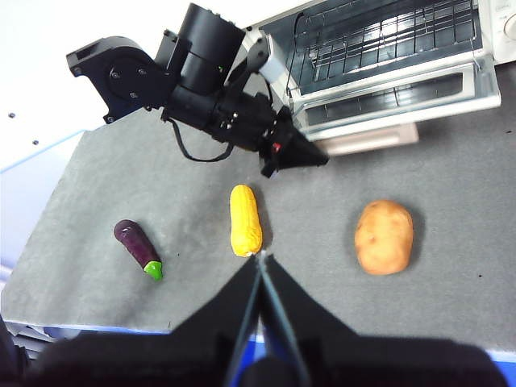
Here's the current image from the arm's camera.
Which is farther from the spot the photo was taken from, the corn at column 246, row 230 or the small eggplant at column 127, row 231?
the small eggplant
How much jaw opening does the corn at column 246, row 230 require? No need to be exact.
4 centimetres
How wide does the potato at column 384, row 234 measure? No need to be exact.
6 centimetres
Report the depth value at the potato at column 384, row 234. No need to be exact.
40 centimetres
